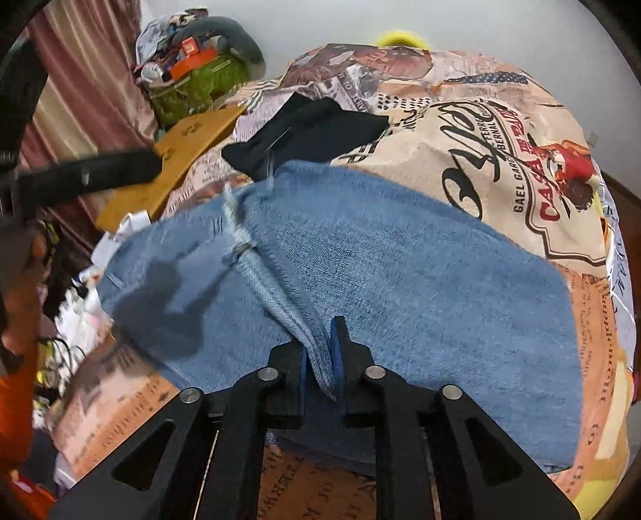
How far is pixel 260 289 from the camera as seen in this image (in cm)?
14.6

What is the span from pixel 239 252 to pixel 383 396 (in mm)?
139

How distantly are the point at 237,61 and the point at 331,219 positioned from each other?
66.39 inches

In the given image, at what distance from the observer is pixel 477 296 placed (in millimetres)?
138

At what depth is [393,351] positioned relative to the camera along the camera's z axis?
4.74 inches

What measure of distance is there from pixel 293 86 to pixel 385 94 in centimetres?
22.3

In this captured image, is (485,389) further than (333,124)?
No

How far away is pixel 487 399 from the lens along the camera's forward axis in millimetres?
97

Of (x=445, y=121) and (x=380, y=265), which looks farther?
(x=445, y=121)

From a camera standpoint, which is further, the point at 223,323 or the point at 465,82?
the point at 465,82

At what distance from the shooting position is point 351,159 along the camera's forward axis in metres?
0.26

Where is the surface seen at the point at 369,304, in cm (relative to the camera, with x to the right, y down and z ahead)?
(2.8, 2.6, 13.9)

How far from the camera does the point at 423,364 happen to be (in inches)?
4.48

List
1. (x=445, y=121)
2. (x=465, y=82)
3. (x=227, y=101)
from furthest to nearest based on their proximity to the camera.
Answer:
(x=227, y=101)
(x=465, y=82)
(x=445, y=121)

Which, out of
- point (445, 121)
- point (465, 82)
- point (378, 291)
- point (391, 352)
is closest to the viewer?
point (391, 352)

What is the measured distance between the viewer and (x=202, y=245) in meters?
0.23

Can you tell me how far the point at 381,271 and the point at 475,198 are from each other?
17.0 cm

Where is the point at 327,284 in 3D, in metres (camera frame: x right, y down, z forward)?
(0.004, 0.015, 0.149)

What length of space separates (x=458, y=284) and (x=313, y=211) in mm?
121

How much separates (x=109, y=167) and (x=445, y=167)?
0.921ft

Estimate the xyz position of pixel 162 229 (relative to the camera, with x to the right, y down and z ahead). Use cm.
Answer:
(-20.6, -4.1, 27.9)

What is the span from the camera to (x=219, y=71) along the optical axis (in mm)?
1082

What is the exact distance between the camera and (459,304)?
136 mm
